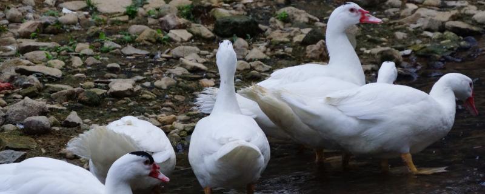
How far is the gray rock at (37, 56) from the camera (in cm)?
1754.7
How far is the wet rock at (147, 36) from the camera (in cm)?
1945.3
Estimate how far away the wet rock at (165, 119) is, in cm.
1514.1
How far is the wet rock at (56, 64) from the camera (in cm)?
1723.4
